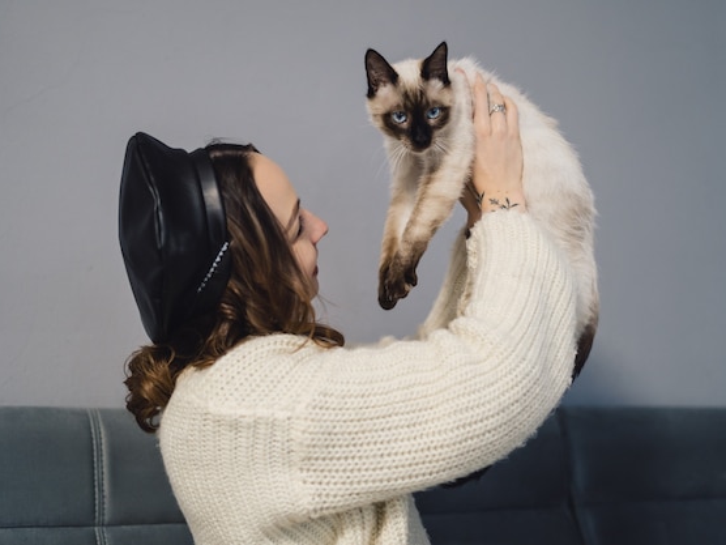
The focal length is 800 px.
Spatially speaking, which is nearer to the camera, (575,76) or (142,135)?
(142,135)

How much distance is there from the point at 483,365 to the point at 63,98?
3.88ft

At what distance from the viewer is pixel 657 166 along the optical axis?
7.99 feet

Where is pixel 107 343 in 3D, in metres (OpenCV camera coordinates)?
(-0.55, 0.15, 1.74)

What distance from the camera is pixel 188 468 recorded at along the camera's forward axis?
41.7 inches

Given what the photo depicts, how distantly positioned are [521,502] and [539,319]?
1.14 metres

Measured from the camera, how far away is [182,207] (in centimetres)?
100

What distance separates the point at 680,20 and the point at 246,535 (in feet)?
7.07

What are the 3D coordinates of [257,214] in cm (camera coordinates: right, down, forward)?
(-14, -8, 108)

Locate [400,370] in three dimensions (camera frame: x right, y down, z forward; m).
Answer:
(0.05, 0.12, 1.00)

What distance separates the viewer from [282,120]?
6.40ft

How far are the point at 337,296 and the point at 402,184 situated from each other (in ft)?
2.01

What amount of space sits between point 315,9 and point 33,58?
2.27 ft

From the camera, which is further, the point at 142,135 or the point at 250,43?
the point at 250,43

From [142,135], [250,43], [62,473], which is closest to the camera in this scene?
[142,135]

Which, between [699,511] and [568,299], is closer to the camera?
[568,299]

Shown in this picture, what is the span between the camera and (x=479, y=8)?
2221 mm

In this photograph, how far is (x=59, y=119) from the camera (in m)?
1.71

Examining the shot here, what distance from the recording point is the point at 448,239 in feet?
7.04

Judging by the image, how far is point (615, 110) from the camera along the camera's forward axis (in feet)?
7.86

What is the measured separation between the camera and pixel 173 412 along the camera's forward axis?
109 cm

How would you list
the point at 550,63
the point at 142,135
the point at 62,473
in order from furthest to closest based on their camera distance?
the point at 550,63, the point at 62,473, the point at 142,135

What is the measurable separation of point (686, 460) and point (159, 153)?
5.93 feet
